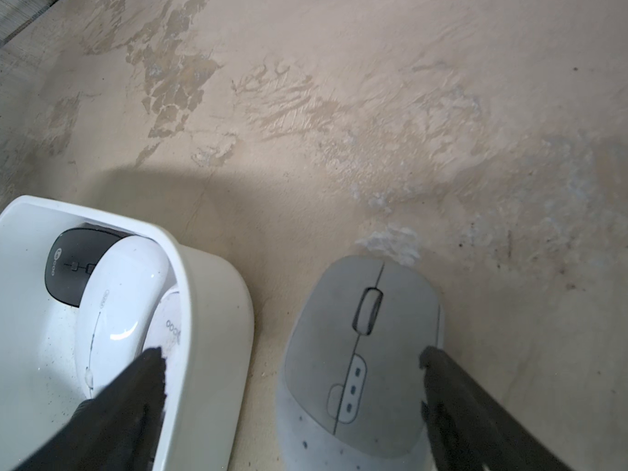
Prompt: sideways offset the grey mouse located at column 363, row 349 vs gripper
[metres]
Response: right: 0.027 metres

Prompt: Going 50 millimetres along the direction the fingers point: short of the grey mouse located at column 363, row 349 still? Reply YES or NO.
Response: NO

